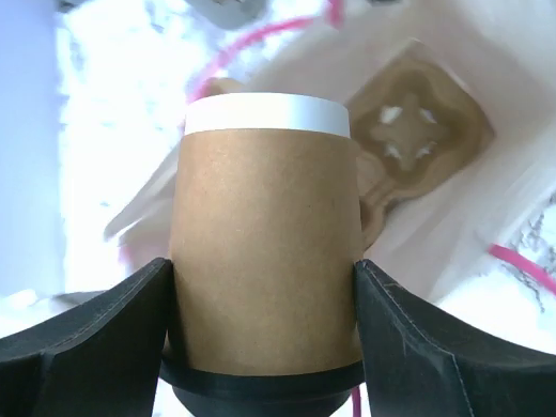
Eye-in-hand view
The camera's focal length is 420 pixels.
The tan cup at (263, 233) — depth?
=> 11.9 cm
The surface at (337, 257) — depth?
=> 12.7 cm
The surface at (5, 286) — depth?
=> 59.9 cm
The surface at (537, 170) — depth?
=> 36.2 cm
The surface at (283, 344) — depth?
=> 11.4 cm
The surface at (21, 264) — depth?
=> 62.4 cm
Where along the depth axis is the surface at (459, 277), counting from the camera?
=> 38.6 cm
